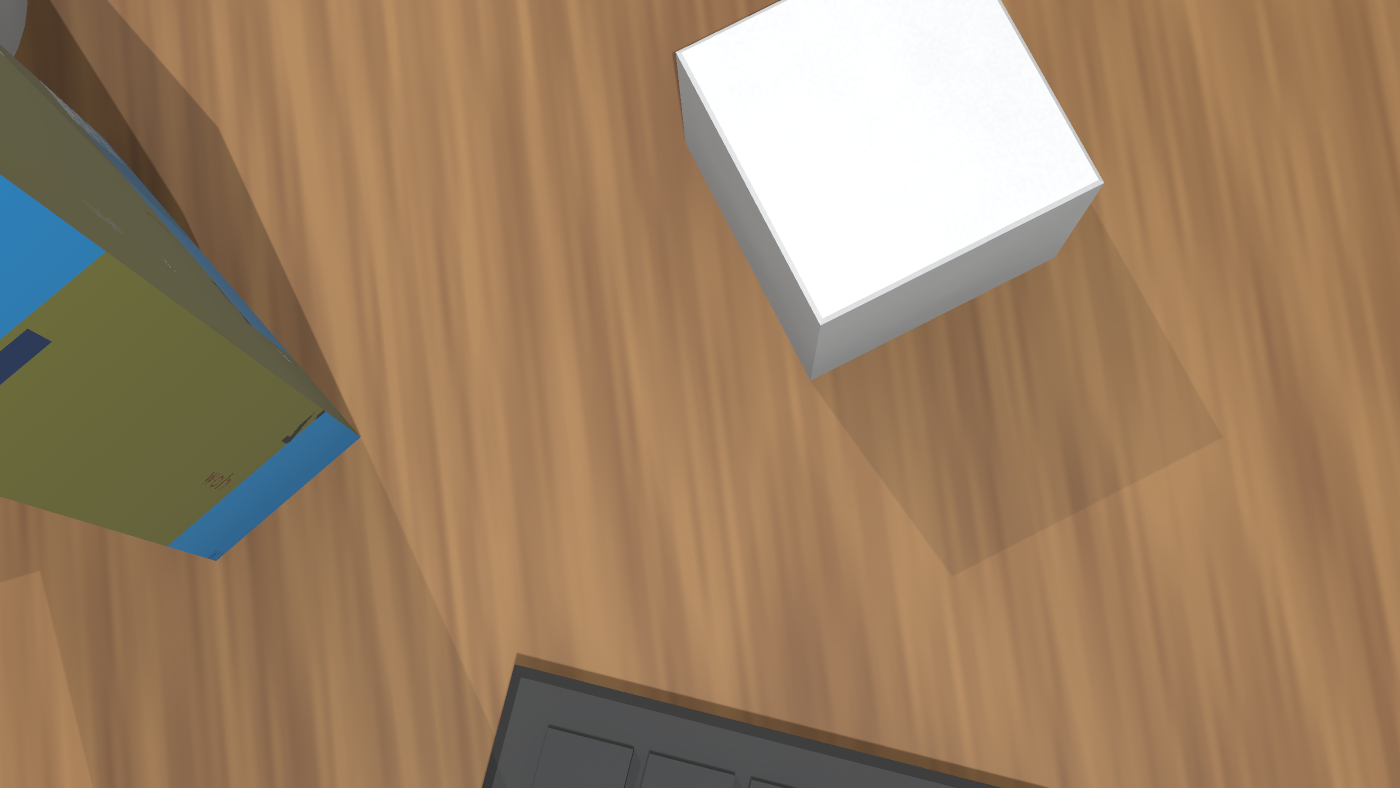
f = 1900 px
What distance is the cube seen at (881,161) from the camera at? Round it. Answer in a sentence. The camera sees the cube seen at (881,161) at a depth of 0.32 metres.
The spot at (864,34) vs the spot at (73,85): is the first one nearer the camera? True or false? true
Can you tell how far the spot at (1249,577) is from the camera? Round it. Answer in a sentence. The spot at (1249,577) has a depth from the camera of 0.36 metres.
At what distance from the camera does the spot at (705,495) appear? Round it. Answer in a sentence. From the look of it, the spot at (705,495) is 0.37 metres from the camera.
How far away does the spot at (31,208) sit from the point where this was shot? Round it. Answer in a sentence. The spot at (31,208) lies at roughly 0.20 metres from the camera.
